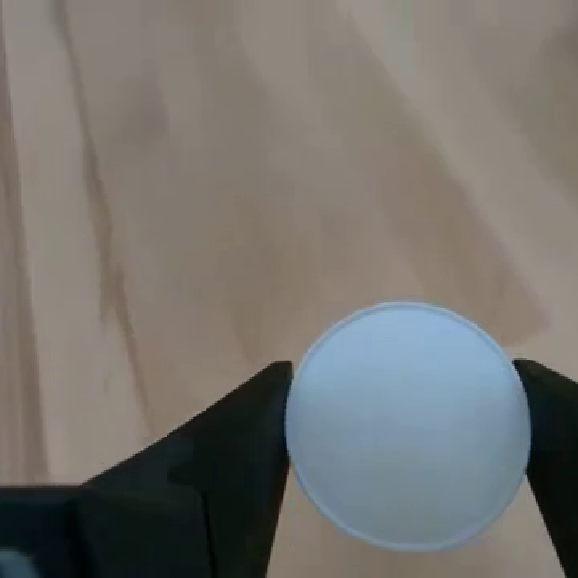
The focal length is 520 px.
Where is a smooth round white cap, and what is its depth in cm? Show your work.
Location: (408, 432)
Edge pixels: (286, 426), (529, 426)
Size in pixels = 529 - 286 = 243 px
Physical size ≈ 4.4 cm
Depth = focal length · physical size / size in pixels = 520 · 4.4 / 243 = 9.4 cm
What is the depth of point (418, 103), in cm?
31.7
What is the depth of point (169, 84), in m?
0.338
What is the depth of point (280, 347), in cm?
24.5
